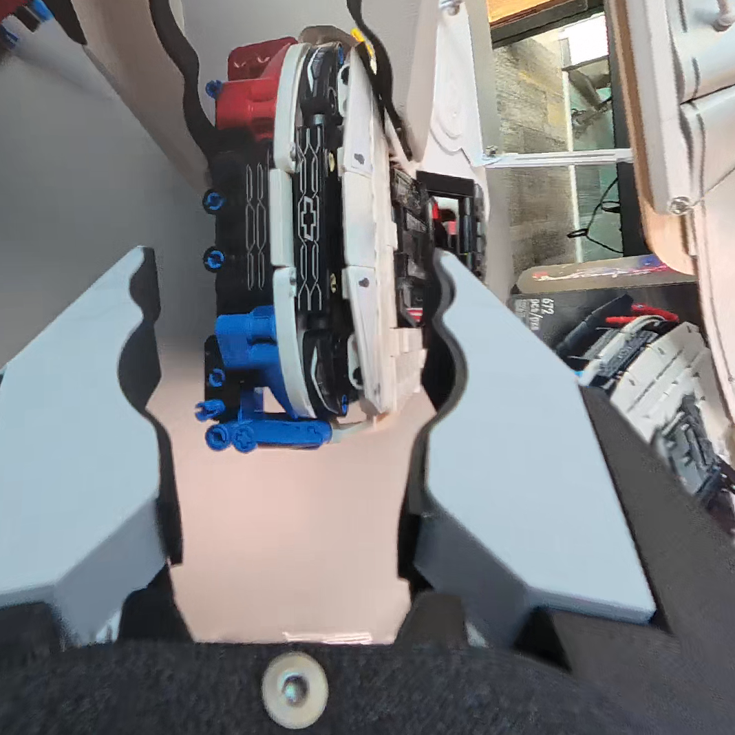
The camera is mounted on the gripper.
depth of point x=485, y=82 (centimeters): 55
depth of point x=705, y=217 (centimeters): 40
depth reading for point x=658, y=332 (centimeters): 52
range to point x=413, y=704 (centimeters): 5
